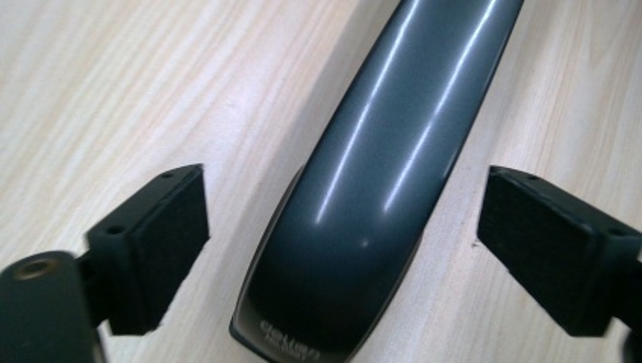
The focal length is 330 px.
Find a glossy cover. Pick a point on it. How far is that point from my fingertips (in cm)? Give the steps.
Where the fingertips would meet: pixel (350, 187), depth ≈ 11.2 cm
Glossy cover: pixel (341, 236), depth ≈ 9.5 cm
Forward = object depth - fingertip depth = 9.5 - 11.2 = -1.7 cm
Right of the fingertips ≈ -0.4 cm
Down from the fingertips ≈ 1.4 cm
Straight-line distance = sqrt(forward^2 + right^2 + down^2) = sqrt((-1.7)^2 + (-0.4)^2 + 1.4^2) = 2.2 cm
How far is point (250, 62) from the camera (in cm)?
18.4
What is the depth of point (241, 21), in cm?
19.2
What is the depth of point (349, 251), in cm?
9.5
